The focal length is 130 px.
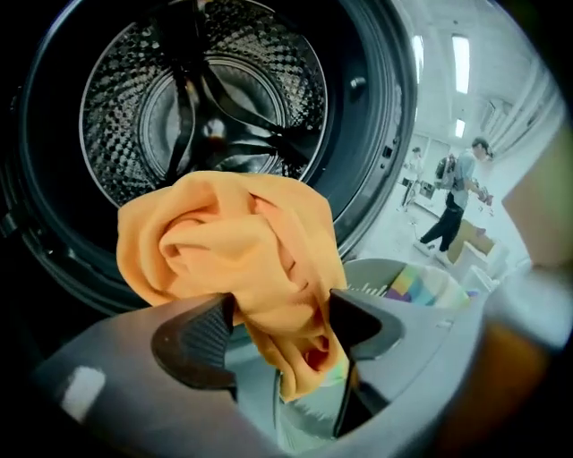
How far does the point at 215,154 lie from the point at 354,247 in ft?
1.662

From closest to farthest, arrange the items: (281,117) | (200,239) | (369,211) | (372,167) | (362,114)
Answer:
(200,239) < (362,114) < (372,167) < (369,211) < (281,117)

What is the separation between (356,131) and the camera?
0.399 ft

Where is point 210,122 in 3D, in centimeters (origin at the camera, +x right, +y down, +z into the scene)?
(-24.6, -35.2, 34.5)

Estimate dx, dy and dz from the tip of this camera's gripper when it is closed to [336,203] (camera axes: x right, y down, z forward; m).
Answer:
(0.055, -0.084, 0.049)

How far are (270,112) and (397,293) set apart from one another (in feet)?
2.099

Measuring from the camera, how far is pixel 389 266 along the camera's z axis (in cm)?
19.6

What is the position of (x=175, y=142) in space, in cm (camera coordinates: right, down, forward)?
(-35.8, -27.8, 32.2)

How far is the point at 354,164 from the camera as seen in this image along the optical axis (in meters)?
0.135

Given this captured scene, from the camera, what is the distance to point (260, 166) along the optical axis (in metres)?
0.509

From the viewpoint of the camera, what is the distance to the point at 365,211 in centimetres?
18.3

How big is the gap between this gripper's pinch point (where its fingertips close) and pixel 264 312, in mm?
37

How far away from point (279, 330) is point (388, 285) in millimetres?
242

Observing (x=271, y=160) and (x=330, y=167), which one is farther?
(x=271, y=160)

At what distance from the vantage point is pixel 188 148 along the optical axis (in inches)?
13.96

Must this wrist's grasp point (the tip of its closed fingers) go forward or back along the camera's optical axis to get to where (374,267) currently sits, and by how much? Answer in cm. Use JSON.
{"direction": "forward", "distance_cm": 9.0}

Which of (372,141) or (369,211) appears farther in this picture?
(369,211)

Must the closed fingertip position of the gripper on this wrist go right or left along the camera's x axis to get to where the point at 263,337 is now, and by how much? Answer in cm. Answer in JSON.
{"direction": "left", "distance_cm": 2.4}

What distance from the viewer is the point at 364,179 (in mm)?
149

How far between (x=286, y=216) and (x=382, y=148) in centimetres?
15.5

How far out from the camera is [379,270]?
0.202 m

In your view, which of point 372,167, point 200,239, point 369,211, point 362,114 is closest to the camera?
point 200,239

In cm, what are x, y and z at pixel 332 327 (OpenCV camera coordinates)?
(3.3, 7.0, 7.9)

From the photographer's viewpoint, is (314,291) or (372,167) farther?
(372,167)

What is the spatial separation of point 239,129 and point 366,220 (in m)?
0.491

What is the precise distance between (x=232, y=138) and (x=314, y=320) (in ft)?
1.788

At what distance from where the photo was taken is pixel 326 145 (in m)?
0.174
